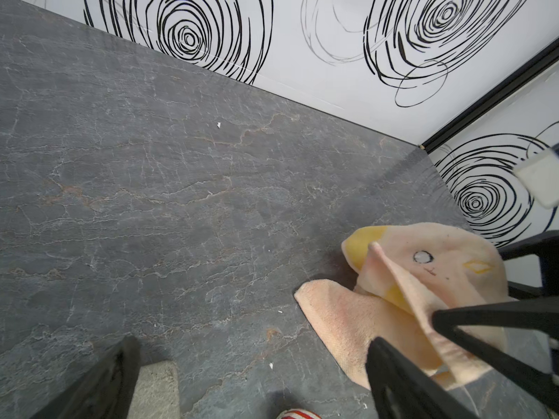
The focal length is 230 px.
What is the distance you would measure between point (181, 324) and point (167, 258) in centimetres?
6.4

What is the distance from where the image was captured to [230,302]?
9.98 inches

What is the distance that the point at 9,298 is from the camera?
16.4 centimetres

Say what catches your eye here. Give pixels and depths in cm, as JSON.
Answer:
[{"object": "rectangular case", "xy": [156, 391], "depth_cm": 16.1}, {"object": "cloth", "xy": [376, 316], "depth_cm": 28.2}]

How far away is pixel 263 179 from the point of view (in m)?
0.370

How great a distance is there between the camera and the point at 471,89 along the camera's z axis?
2.233 ft

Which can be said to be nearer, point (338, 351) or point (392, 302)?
point (392, 302)

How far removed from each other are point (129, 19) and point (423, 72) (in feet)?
2.095

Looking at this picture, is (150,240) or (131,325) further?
(150,240)

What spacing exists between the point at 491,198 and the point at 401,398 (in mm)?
818

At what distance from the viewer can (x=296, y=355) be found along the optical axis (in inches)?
10.42

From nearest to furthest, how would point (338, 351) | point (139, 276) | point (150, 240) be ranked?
point (139, 276)
point (150, 240)
point (338, 351)

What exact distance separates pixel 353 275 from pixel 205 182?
0.253 m

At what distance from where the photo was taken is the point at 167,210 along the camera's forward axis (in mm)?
265

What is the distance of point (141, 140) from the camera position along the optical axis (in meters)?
0.292

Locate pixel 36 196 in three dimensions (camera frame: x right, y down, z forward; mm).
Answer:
(-236, -12, 204)

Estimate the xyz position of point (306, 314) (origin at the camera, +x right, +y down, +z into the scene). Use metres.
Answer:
(0.032, 0.122, 0.294)

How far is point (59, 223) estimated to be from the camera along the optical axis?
203 millimetres
